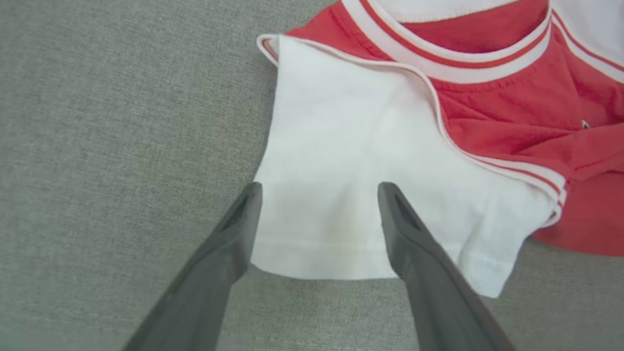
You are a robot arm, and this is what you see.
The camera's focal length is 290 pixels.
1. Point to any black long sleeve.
I can't find the black long sleeve in this picture.
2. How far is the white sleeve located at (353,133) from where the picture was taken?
About 12.9 cm.
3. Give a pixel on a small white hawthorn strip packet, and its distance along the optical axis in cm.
I can't answer that: there isn't a small white hawthorn strip packet in the photo.
